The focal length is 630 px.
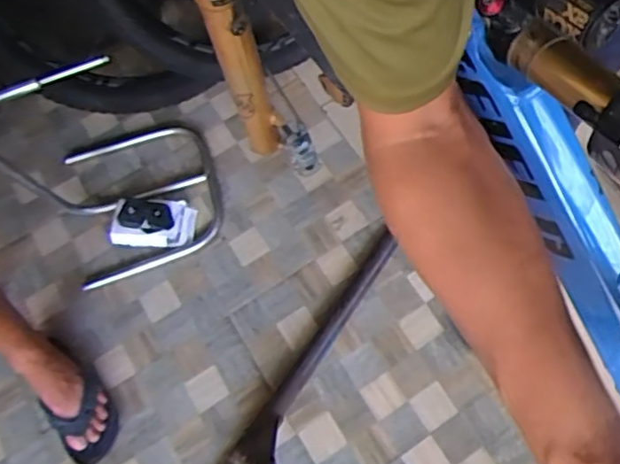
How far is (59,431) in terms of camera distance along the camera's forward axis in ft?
3.981

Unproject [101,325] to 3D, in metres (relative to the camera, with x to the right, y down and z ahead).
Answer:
(-0.404, 0.181, 1.299)

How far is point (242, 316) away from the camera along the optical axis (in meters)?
1.262

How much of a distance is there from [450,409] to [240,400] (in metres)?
0.384

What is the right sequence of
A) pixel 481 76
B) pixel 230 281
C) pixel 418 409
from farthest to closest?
1. pixel 230 281
2. pixel 418 409
3. pixel 481 76

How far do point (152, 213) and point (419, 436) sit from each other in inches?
26.30

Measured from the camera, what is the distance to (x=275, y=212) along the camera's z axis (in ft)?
4.394

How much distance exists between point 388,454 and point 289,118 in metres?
0.636

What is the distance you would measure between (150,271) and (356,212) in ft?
1.420

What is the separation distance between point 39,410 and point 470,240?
1.137 metres

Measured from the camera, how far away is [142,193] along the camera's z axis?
54.42 inches

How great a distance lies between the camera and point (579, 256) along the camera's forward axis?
1.402 feet

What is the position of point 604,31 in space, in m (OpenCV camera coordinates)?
(0.151, -0.103, 0.305)

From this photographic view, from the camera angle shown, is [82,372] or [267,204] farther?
[267,204]

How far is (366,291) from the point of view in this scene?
1.225m

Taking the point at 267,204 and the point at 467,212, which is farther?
the point at 267,204

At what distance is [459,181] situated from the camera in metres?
0.368

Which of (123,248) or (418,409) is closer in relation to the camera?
(418,409)

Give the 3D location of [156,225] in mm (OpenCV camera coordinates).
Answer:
(-302, -15, 1296)

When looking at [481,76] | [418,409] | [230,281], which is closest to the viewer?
[481,76]

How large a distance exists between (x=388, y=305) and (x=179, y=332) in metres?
0.409

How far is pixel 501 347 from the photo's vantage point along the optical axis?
0.353 m

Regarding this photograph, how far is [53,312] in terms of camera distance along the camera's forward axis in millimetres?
1329
